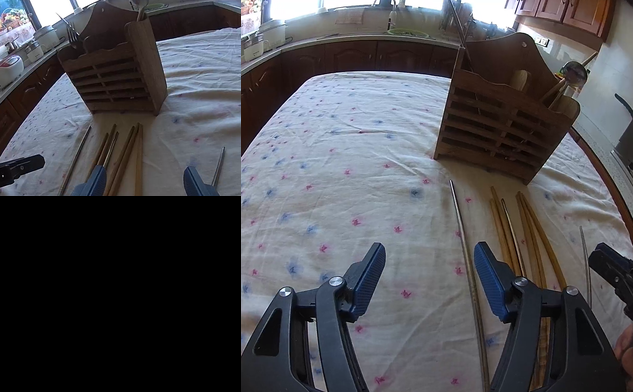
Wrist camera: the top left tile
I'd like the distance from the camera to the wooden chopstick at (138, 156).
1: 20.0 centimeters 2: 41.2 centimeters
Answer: 1
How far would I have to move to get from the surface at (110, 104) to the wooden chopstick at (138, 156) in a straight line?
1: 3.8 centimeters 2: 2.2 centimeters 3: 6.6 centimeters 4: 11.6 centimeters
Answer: 4
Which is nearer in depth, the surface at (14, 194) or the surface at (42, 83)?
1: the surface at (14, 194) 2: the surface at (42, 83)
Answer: 1
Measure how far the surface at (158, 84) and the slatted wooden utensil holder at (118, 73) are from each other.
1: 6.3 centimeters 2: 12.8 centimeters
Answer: 1
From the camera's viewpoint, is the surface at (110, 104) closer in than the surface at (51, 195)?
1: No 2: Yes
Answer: 1
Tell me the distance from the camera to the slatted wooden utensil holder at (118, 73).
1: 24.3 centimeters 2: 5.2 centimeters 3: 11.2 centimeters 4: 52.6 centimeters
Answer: 1
